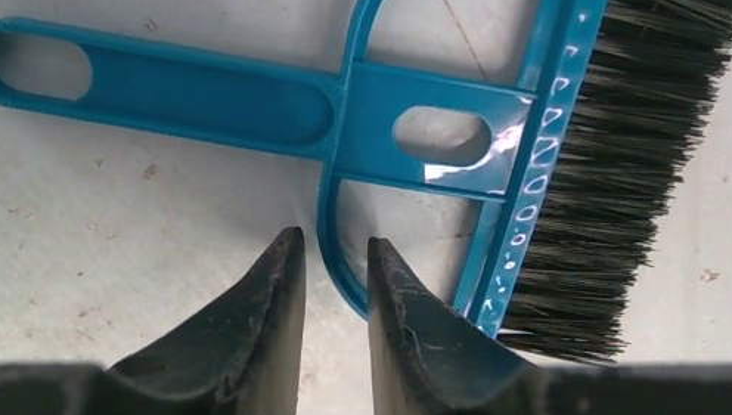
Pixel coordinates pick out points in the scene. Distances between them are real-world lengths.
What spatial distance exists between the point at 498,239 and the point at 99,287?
3.84 inches

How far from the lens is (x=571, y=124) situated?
5.55 inches

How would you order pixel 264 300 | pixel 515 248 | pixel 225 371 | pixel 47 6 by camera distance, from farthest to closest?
1. pixel 515 248
2. pixel 47 6
3. pixel 264 300
4. pixel 225 371

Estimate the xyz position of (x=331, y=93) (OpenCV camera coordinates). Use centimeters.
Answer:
(-0.7, -2.4, 13.2)

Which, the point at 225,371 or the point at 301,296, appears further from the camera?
the point at 301,296

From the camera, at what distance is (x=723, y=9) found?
5.21 inches

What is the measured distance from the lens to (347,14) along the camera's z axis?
0.429 feet

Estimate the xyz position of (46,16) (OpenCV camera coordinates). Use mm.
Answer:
(-67, -40, 127)

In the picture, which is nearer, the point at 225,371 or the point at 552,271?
the point at 225,371

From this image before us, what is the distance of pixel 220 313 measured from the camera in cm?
9.5

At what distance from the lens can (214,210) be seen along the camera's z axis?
14.8cm

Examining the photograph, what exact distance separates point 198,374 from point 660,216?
0.124m

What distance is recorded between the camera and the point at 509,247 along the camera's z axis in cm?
14.7

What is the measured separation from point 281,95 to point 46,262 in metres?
0.073

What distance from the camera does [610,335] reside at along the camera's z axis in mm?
164

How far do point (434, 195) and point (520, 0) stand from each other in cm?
4.7

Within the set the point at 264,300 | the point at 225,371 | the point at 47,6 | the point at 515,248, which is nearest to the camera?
the point at 225,371

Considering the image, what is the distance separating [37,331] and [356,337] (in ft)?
0.268

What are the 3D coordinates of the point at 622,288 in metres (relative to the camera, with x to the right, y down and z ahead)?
(0.063, 0.020, 0.161)

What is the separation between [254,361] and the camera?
0.077 metres

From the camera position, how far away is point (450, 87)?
0.136 meters

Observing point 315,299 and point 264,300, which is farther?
point 315,299

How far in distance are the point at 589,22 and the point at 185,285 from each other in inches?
4.33
